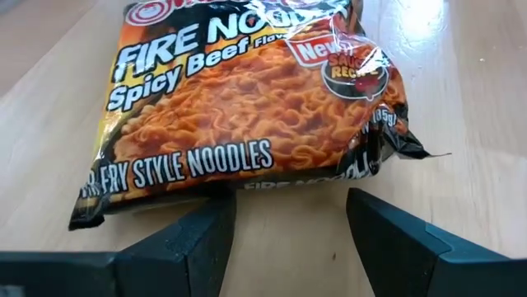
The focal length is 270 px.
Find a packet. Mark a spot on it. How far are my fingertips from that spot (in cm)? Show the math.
Where the fingertips would meet: at (290, 198), depth ≈ 11.0 cm
Packet: at (255, 103), depth ≈ 9.0 cm
Forward = object depth - fingertip depth = 9.0 - 11.0 = -2.0 cm
Right of the fingertips ≈ -1.4 cm
Down from the fingertips ≈ -3.5 cm
Total distance = √(forward² + right² + down²) = √((-2.0)² + (-1.4)² + (-3.5)²) = 4.3 cm
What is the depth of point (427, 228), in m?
0.070
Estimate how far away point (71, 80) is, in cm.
14.4
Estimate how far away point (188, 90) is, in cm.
9.4
